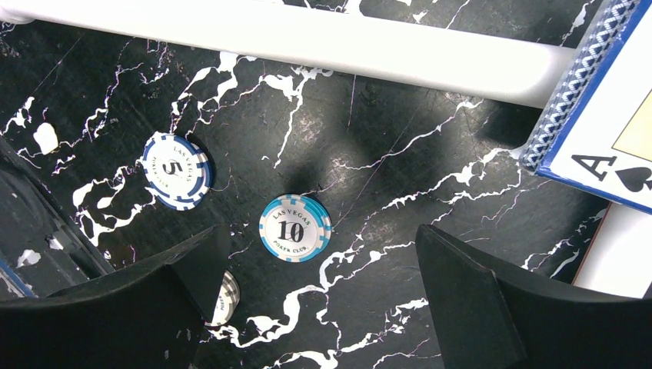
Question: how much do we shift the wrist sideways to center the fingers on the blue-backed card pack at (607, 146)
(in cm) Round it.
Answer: right by 10

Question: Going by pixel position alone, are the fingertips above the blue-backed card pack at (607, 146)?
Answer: no

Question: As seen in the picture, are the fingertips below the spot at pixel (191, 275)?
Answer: no

